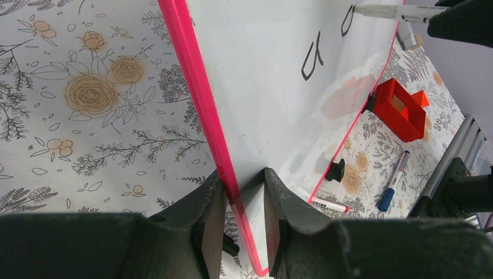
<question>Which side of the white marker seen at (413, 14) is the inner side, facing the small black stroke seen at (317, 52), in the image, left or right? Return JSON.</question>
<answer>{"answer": "left"}</answer>
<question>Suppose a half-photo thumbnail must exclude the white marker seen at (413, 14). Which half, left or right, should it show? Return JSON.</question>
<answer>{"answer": "left"}</answer>
